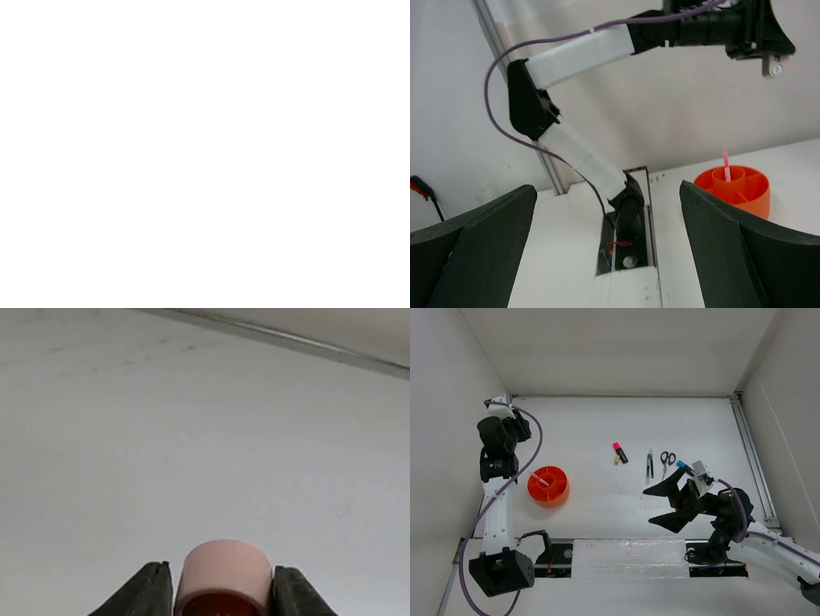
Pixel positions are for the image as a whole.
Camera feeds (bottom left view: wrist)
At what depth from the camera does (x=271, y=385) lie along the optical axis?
1.933ft

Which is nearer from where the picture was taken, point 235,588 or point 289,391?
point 235,588

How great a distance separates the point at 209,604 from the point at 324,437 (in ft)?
1.53

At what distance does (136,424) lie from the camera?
0.54m

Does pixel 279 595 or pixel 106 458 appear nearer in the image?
pixel 279 595

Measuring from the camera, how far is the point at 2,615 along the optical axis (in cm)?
44.1

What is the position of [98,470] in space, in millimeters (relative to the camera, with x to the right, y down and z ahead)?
(-92, 8, 515)

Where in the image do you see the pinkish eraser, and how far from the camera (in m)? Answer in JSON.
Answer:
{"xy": [225, 563], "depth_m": 0.126}

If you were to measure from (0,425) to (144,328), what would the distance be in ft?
0.57

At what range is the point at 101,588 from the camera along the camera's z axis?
1.515 feet

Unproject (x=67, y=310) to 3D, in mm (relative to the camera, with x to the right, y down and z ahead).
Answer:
(-135, -149, 599)

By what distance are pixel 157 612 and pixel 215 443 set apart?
17.26 inches

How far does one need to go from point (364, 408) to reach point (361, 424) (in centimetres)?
2.2

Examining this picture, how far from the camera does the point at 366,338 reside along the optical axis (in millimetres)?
615

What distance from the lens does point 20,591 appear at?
45.2 cm

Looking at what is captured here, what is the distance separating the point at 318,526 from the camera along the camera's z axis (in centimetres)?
51.6

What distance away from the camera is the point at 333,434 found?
1.870 ft

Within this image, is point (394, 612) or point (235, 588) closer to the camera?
point (235, 588)
